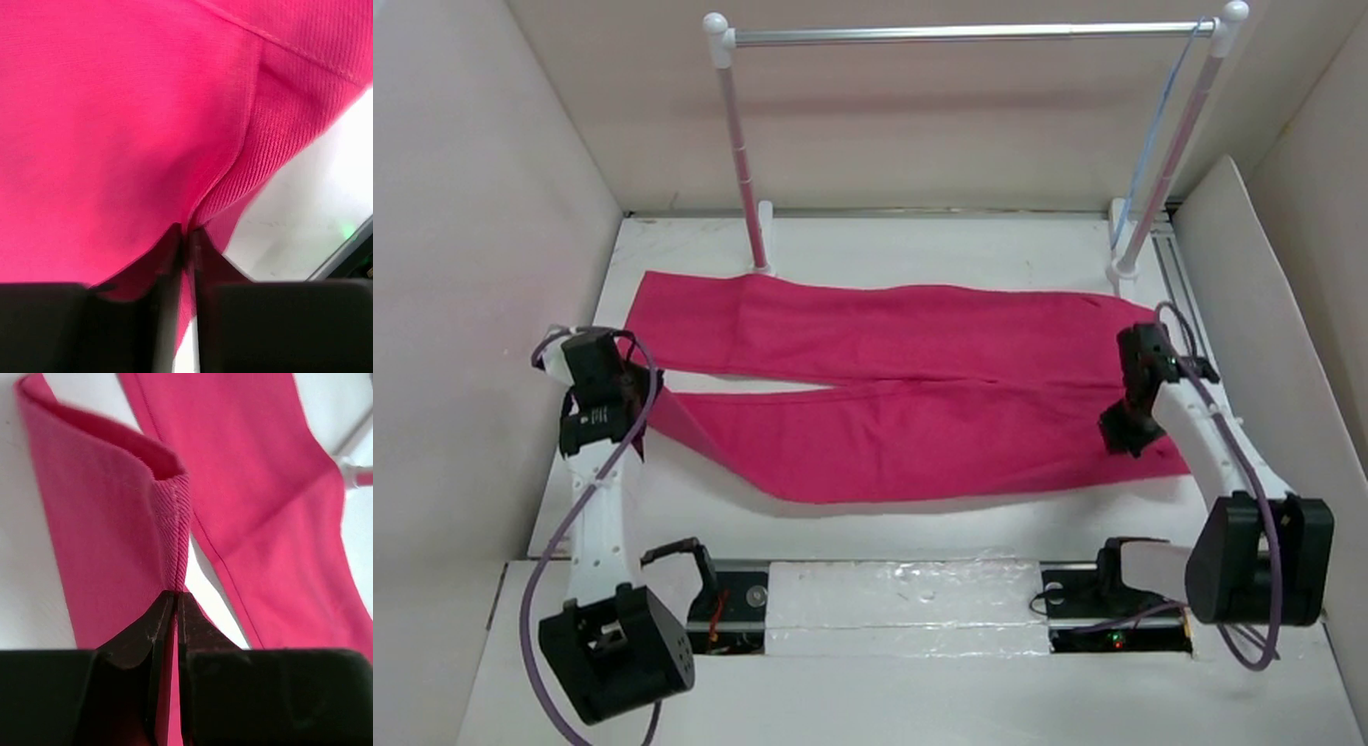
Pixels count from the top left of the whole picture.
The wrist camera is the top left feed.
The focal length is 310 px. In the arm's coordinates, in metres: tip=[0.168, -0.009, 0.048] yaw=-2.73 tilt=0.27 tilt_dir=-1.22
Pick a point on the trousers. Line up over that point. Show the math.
Trousers: pixel (89, 132)
Going straight down, the gripper lands at: (188, 205)
Offset right in the picture ≈ -0.047 m
Offset up in the picture ≈ 0.039 m
Picture right, in the arm's axes = (cos(yaw), sin(yaw)) = (cos(-2.73), sin(-2.73)) = (-0.916, -0.400)
Picture up, in the arm's axes = (-sin(yaw), cos(yaw)) = (0.400, -0.916)
Move = offset right × picture right + offset up × picture up = -0.047 × (-0.916, -0.400) + 0.039 × (0.400, -0.916) = (0.059, -0.017) m
Goal = tip + move = (0.168, -0.009) + (0.059, -0.017) = (0.227, -0.026) m
Distance to move = √(0.059² + (-0.017)²) = 0.061 m
Lined up already (within 0.02 m)? 0.061 ≥ 0.02, so no
